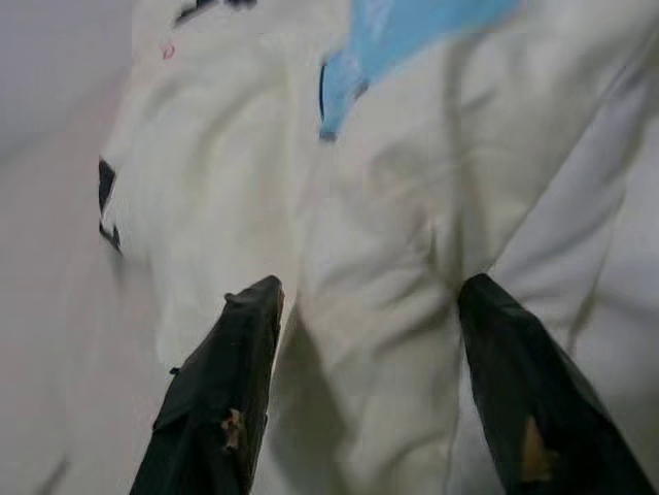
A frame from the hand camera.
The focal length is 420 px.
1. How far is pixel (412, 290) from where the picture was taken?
Approx. 0.10 m.
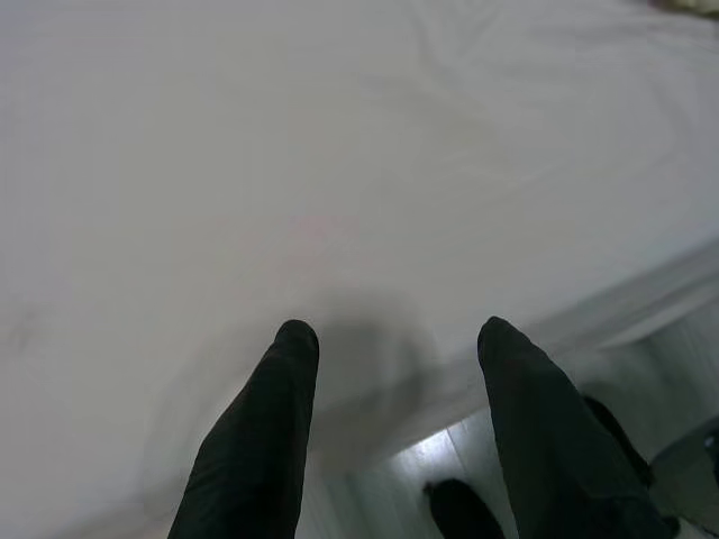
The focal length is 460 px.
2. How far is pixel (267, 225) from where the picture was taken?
Approx. 0.27 m.
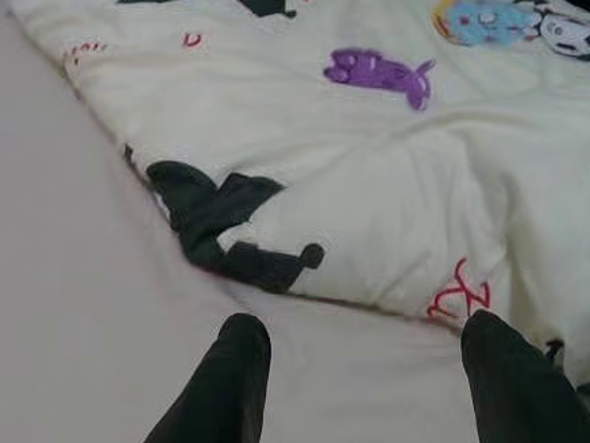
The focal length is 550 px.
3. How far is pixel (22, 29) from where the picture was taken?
Approx. 0.71 m.
